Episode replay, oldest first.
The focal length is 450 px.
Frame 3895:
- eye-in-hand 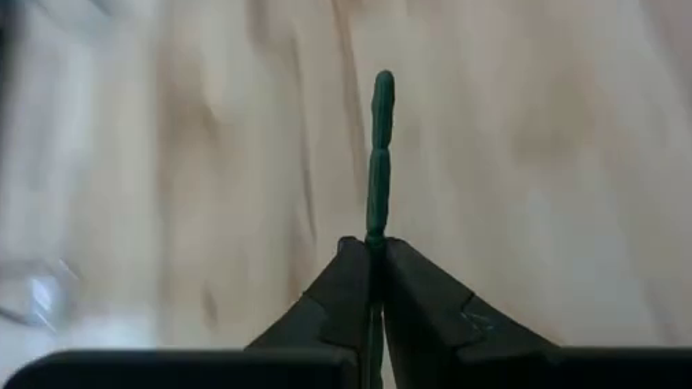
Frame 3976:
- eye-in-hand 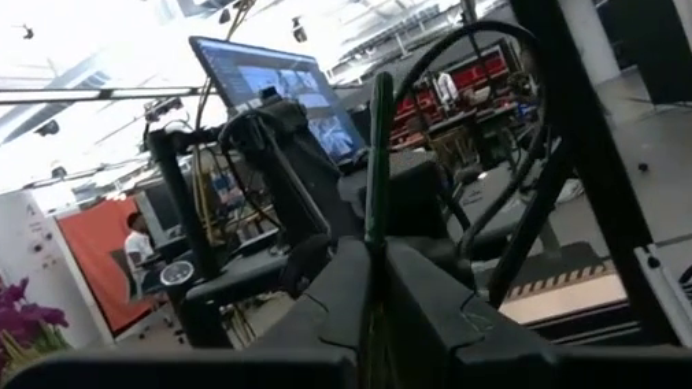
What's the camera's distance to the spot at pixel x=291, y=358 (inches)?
About 1.4 inches
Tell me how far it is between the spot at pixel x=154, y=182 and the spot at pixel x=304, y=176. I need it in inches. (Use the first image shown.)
About 5.4 inches
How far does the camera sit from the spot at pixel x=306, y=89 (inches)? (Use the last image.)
About 52.5 inches
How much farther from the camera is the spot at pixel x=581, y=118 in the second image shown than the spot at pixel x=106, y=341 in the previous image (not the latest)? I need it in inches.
4.3 inches
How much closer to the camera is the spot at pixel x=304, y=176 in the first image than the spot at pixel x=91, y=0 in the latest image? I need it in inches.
129.1 inches
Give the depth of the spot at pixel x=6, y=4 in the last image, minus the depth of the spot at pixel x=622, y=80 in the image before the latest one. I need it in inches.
119.5 inches
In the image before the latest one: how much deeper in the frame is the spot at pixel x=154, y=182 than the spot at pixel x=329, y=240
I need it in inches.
About 2.7 inches
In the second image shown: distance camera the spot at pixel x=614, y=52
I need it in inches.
About 189.9 inches
